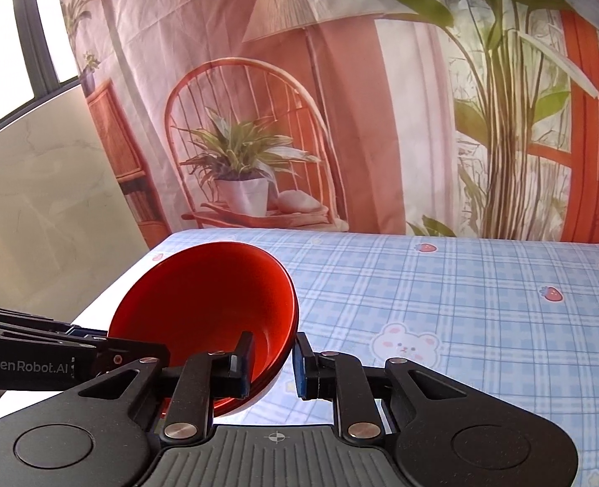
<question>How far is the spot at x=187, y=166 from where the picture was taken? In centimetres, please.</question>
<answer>70.2 centimetres or so.</answer>
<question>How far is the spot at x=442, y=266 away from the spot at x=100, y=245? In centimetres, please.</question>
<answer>112.9 centimetres or so.</answer>
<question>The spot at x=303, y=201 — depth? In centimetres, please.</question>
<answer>The depth is 60.6 centimetres.</answer>
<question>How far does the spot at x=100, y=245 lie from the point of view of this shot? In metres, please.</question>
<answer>I'd estimate 1.017 metres.</answer>
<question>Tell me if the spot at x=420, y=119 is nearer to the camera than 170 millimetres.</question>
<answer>No.</answer>
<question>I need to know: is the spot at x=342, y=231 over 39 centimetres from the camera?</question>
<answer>Yes.</answer>
